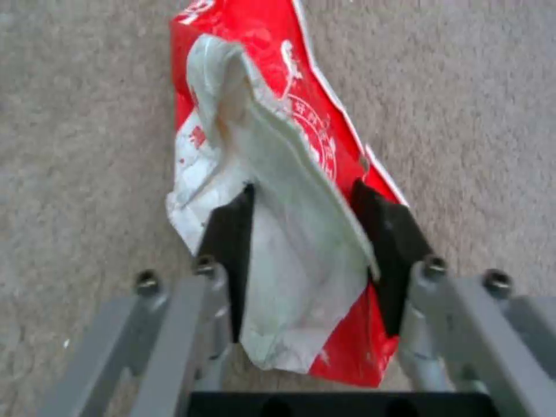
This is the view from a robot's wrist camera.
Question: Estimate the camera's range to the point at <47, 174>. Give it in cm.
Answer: 11.6 cm.

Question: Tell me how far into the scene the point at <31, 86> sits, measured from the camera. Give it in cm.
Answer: 12.1 cm.

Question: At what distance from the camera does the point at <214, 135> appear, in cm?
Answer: 12.2 cm.

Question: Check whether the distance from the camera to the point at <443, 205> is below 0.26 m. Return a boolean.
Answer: True

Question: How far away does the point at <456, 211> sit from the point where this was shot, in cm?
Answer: 16.9 cm.

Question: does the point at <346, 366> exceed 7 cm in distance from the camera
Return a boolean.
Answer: True

